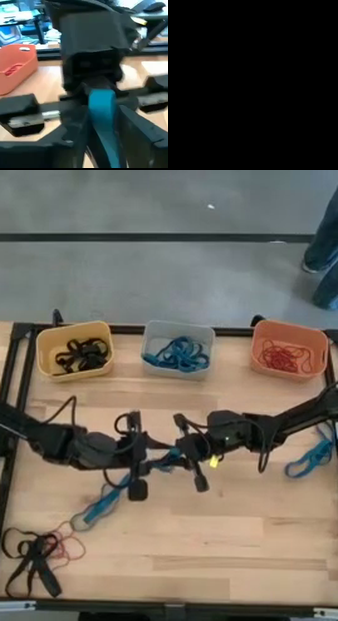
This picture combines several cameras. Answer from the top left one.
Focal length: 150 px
gap fingertips the strip at (103, 116) (centimeters): 1
